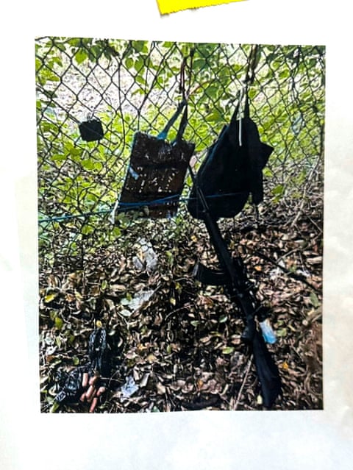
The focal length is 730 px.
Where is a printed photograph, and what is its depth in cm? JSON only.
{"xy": [179, 225], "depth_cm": 43.1}
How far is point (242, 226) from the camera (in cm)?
43.4
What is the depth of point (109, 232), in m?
0.429
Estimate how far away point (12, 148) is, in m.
0.425
